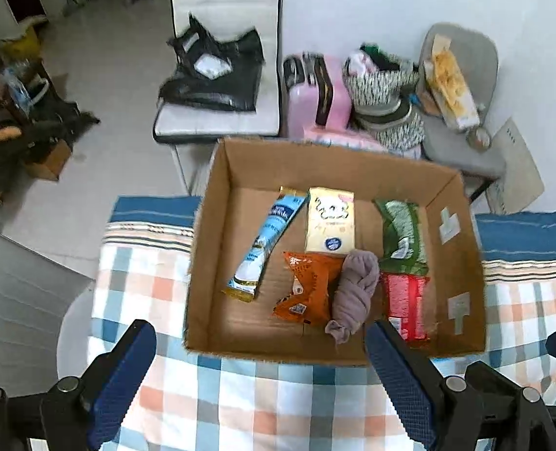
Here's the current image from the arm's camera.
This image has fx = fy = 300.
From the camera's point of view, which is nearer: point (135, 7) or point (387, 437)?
point (387, 437)
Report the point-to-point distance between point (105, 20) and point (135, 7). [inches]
13.8 in
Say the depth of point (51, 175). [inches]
48.4 in
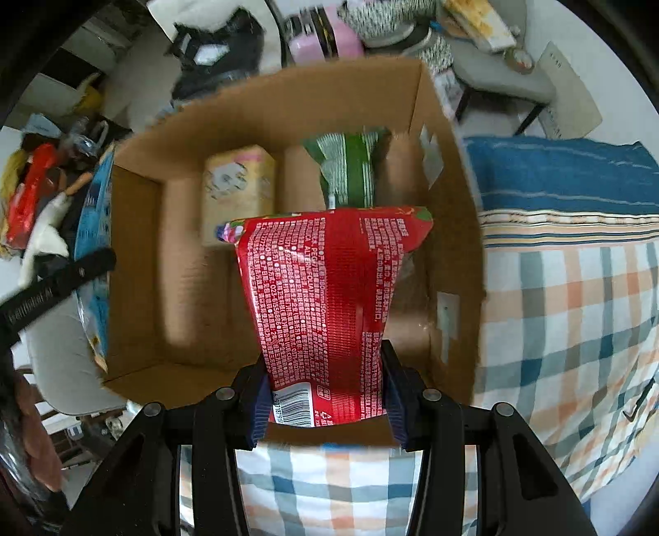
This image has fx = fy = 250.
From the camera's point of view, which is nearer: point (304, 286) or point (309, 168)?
point (304, 286)
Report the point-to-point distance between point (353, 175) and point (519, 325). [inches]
8.1 in
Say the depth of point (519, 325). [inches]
7.5 in
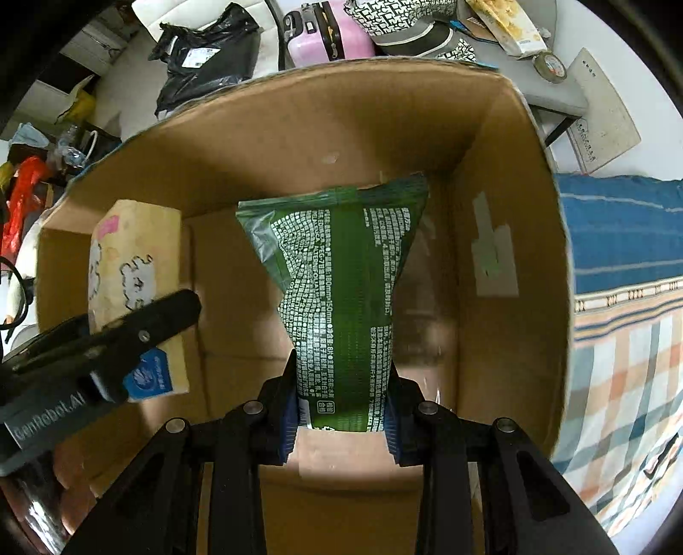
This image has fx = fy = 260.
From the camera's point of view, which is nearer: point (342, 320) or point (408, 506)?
point (342, 320)
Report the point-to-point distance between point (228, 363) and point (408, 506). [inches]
7.0 in
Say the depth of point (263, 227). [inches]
3.6 in
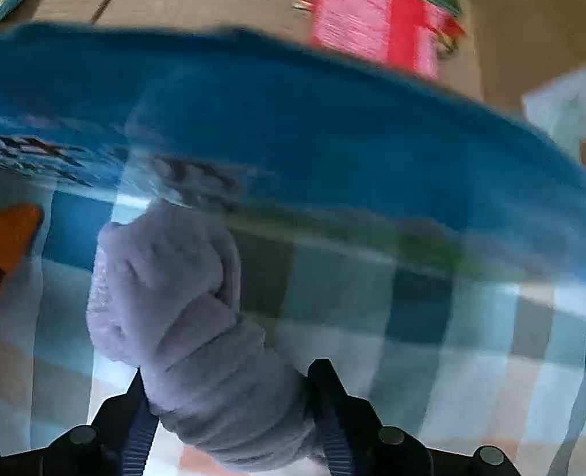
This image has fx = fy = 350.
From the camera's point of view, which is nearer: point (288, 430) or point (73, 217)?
point (288, 430)
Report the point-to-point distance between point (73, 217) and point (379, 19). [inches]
6.1 in
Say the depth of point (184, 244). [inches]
3.6 in
